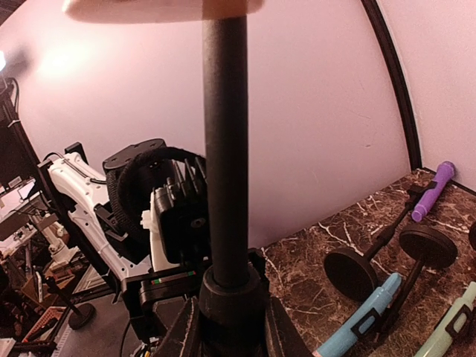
the thick pole at x=225, y=53 real width	1.1 cm
camera-to-thick pole at x=225, y=53 distance	5.7 cm
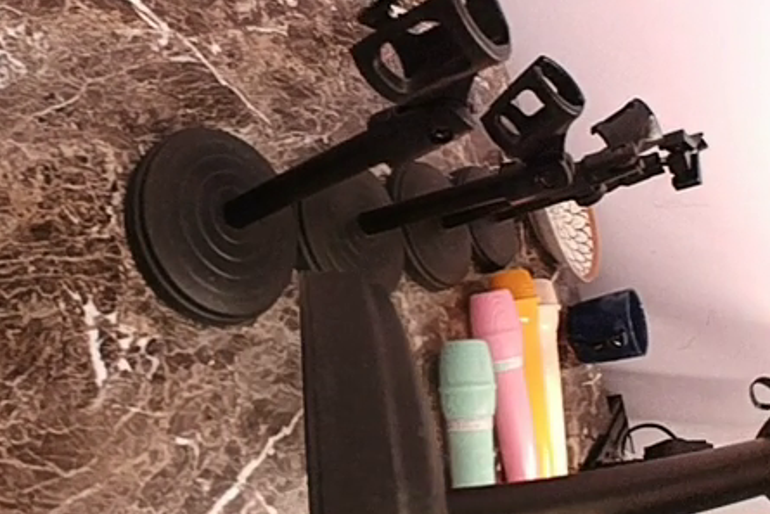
the dark cup real width	8.1 cm
camera-to-dark cup distance	70.2 cm
